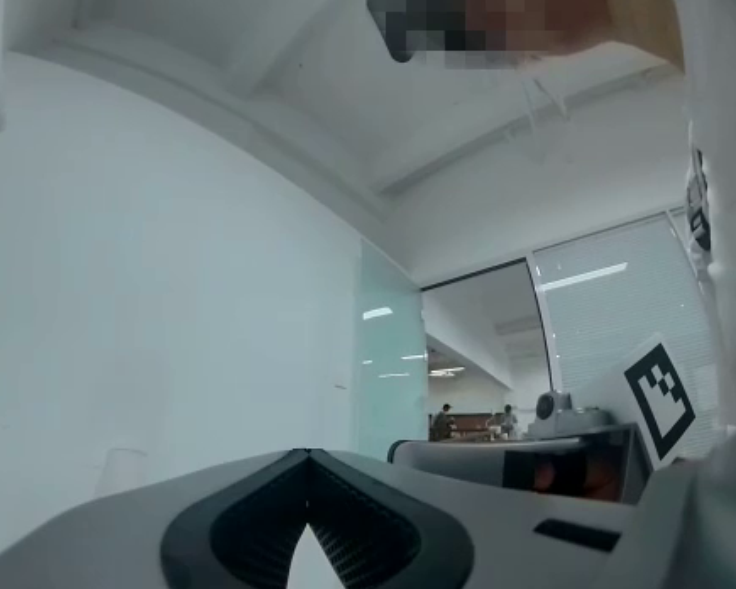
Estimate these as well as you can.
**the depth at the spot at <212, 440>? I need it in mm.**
693 millimeters from the camera.

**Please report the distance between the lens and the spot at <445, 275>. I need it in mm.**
Depth: 2123 millimeters.

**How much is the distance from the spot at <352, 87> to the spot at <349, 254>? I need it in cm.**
Roughly 139.1 centimeters in a straight line.

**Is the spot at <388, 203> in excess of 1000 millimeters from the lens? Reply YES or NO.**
YES.

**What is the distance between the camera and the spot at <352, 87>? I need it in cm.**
It's about 177.9 centimeters away.

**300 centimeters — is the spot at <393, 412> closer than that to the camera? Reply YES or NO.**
YES.

